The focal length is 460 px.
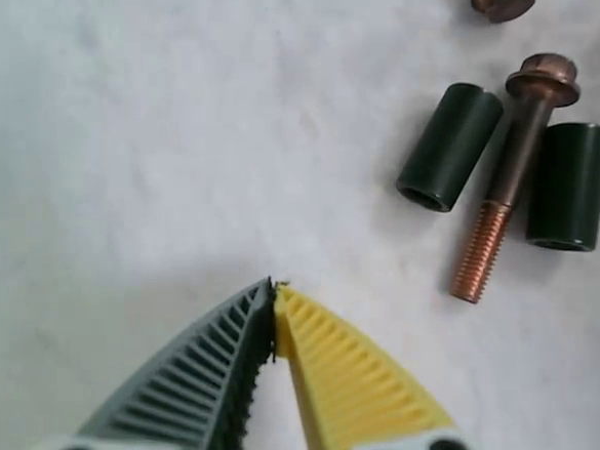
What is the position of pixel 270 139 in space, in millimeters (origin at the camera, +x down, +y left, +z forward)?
(-28, 10, 150)

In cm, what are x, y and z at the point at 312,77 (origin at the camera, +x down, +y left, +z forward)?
(-4.8, -0.4, 15.2)

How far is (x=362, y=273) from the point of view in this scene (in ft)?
0.467

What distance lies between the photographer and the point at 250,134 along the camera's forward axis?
0.492 feet

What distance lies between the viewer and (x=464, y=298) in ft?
0.444

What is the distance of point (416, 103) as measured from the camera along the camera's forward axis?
0.487 feet

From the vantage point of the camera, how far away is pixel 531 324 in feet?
0.451

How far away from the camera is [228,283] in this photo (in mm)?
144

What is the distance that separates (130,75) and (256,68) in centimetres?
4.2

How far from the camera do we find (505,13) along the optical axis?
0.475 ft

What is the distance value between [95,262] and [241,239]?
0.152 feet

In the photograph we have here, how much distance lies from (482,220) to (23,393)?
0.485 ft

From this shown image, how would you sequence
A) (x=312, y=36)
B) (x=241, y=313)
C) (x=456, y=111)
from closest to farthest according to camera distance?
(x=241, y=313) → (x=456, y=111) → (x=312, y=36)

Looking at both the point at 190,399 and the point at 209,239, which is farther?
the point at 209,239

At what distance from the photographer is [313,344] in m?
0.104

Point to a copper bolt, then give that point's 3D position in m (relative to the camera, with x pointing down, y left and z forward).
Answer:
[515,174], at (-0.015, -0.063, 0.134)

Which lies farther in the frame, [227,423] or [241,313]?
[241,313]
